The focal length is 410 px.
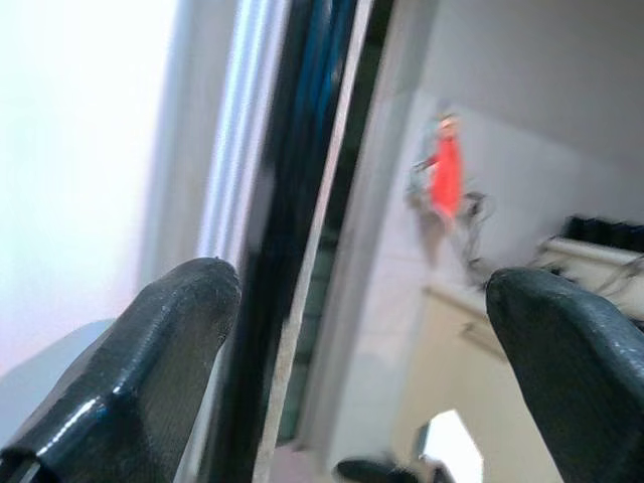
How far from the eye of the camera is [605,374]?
6.3cm

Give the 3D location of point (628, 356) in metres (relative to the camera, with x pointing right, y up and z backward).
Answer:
(0.046, -0.017, -0.061)

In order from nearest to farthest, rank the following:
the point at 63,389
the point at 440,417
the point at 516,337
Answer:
the point at 63,389 < the point at 516,337 < the point at 440,417

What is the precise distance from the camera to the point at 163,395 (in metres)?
0.065

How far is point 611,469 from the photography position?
0.064 meters

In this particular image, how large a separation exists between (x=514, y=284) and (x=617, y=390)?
0.031 metres

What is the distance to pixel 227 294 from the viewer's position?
9.4 centimetres

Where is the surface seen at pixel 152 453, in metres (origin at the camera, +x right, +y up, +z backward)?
(-0.028, -0.033, -0.065)

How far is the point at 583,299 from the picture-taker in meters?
0.073

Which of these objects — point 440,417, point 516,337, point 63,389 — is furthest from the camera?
point 440,417

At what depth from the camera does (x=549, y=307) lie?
76 mm

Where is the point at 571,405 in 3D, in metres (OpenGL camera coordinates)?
(0.043, -0.028, -0.071)

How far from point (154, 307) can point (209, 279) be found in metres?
0.017

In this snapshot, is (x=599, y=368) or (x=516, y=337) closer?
(x=599, y=368)

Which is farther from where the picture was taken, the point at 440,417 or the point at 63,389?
the point at 440,417

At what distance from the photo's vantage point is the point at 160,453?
6.7cm

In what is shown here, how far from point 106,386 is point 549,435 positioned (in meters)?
0.077

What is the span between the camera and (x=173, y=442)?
7.1 cm

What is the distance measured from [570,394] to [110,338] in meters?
0.078

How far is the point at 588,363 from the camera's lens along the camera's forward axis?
6.6 cm

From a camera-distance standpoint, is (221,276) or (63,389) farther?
(221,276)
